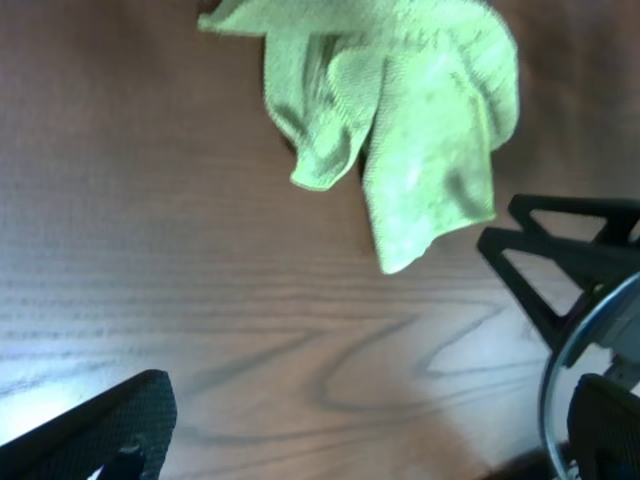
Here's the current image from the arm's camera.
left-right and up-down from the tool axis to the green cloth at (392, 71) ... right: 0.013 m, up: 0.053 m
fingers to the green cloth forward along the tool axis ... 0.168 m
